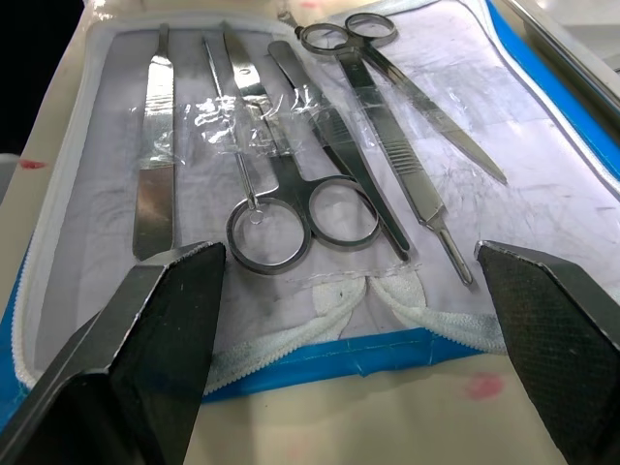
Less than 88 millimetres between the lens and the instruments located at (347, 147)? no
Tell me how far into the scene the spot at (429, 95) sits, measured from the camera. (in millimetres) Looks like 143 millimetres.
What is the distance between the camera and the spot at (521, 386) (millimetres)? About 82 millimetres from the camera.
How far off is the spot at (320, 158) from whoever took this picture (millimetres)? It's roughly 123 millimetres from the lens.
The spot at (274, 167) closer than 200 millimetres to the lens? yes
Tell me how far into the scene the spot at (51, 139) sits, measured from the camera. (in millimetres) Looks like 127 millimetres.
